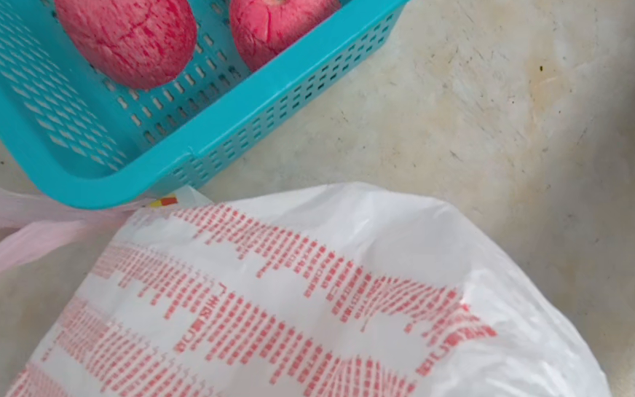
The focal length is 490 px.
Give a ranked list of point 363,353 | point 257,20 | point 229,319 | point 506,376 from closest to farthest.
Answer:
point 506,376 → point 363,353 → point 229,319 → point 257,20

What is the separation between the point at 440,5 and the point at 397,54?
51mm

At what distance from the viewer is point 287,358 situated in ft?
0.471

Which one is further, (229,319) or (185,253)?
(185,253)

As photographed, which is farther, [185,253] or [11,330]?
[11,330]

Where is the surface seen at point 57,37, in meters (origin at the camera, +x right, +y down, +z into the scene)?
(-0.164, -0.092, 0.362)

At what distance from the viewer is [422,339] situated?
0.361 feet

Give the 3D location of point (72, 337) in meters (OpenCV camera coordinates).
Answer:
(-0.094, 0.053, 0.199)

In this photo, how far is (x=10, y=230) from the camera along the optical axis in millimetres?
323

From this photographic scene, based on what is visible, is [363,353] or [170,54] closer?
[363,353]

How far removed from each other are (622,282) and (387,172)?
0.581 ft

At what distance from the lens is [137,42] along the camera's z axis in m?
0.311

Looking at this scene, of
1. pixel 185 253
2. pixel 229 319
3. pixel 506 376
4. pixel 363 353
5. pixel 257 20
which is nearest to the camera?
pixel 506 376

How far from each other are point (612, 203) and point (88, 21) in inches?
13.53

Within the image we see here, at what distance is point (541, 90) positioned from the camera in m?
0.353

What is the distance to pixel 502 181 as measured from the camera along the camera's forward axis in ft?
1.095

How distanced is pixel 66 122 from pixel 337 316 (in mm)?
215

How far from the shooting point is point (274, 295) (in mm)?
161

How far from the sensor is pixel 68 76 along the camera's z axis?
35.2cm

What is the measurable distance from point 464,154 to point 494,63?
0.070 meters

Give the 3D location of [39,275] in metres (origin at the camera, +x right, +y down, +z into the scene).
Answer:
(-0.170, 0.048, 0.325)

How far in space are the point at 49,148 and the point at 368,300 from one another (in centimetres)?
17.9

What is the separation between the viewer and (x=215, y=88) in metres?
0.355
